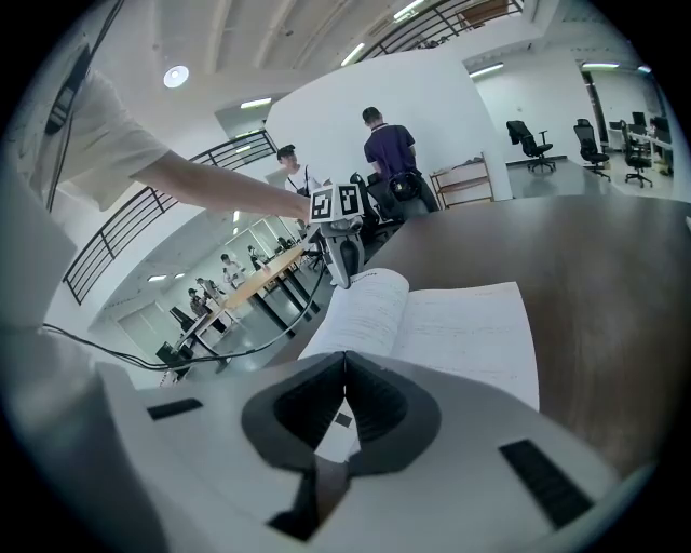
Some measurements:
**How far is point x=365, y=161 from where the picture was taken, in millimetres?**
2433 millimetres

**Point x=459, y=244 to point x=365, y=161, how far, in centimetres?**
279.5 centimetres

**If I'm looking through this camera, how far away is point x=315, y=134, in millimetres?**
2579 millimetres

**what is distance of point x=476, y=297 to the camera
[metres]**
0.201 metres

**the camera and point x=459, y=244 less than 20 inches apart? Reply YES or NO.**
YES

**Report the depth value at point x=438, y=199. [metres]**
2.030 metres

